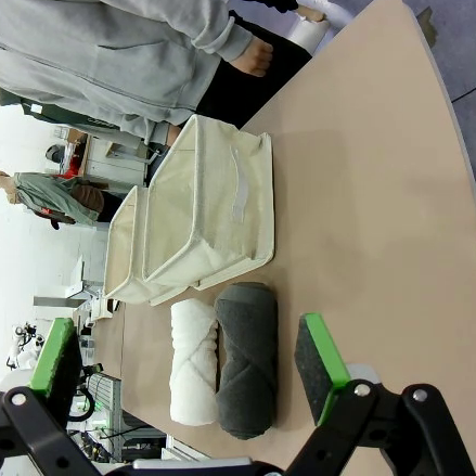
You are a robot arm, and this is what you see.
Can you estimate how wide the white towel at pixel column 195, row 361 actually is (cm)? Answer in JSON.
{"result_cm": 7.4}

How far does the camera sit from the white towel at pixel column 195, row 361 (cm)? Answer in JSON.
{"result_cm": 61.9}

